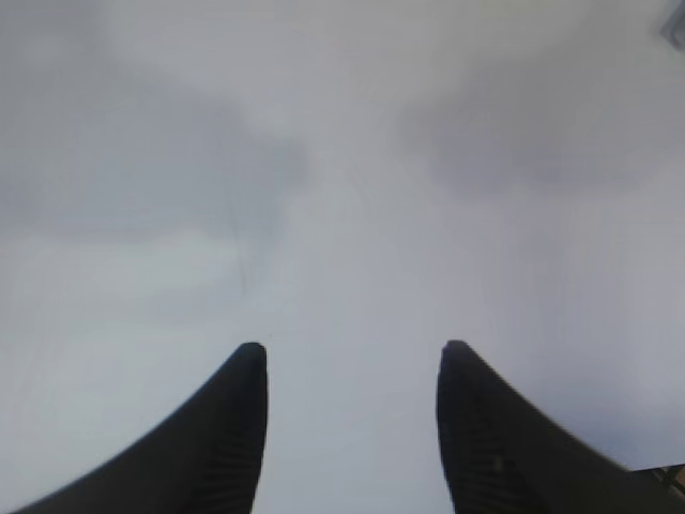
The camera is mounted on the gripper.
The range from the camera to the point at <9, 240> is 9.7 inches.
The real-world distance between the point at <338, 23> and the point at <9, 240> is approximately 7.3 inches.
The point at <338, 23> sits 9.9 inches from the camera.
Measured from the camera, the point at <337, 324> is 10.4 inches away.
The depth at the point at <657, 149> is 10.6 inches.
From the viewpoint of this photo, the point at <630, 209> is 10.7 inches away.
Seen from the camera, the point at <558, 89> lies at a depth of 10.3 inches.
The straight-line distance between the point at <657, 149> and the point at <630, 209> is 1.3 inches.
